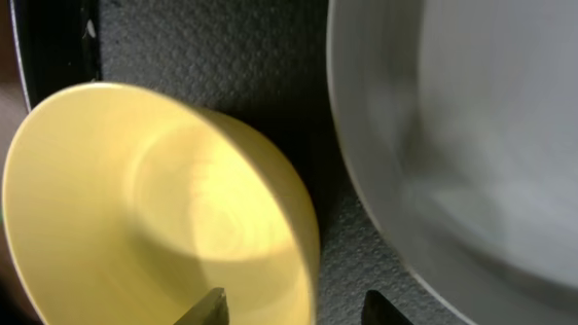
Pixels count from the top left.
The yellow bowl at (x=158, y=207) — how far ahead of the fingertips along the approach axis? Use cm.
I'd say 6.3 centimeters.
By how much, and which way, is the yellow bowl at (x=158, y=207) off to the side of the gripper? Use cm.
It's 6.0 centimeters left.
